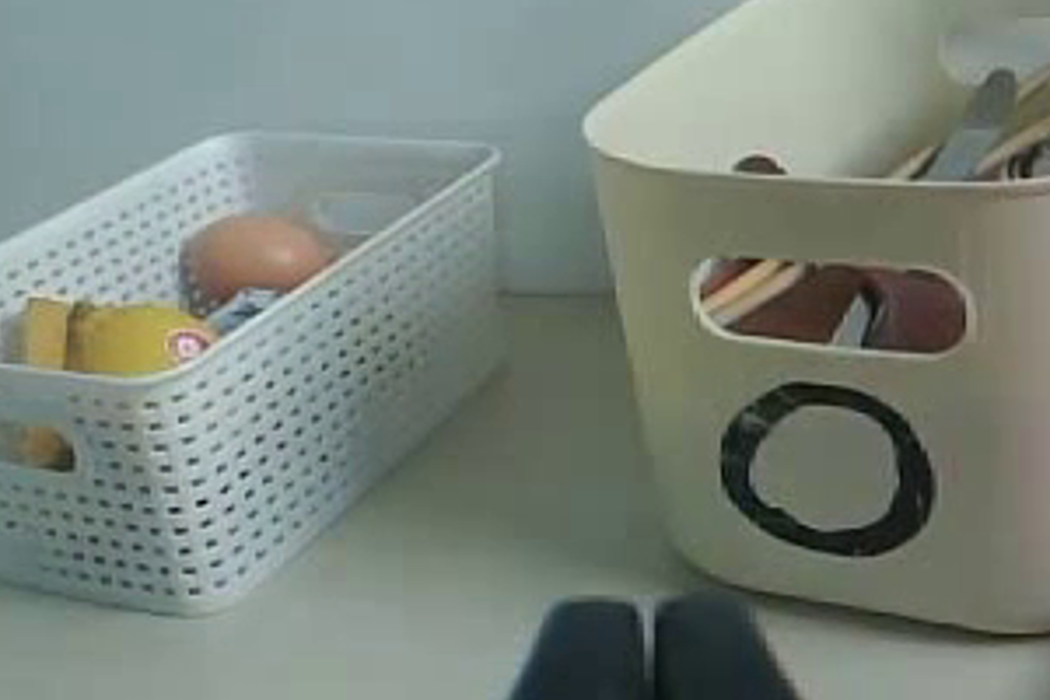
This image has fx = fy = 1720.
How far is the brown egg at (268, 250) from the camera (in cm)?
70.8
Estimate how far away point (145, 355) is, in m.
0.533
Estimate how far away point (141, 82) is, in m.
0.796
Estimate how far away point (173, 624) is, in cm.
54.9
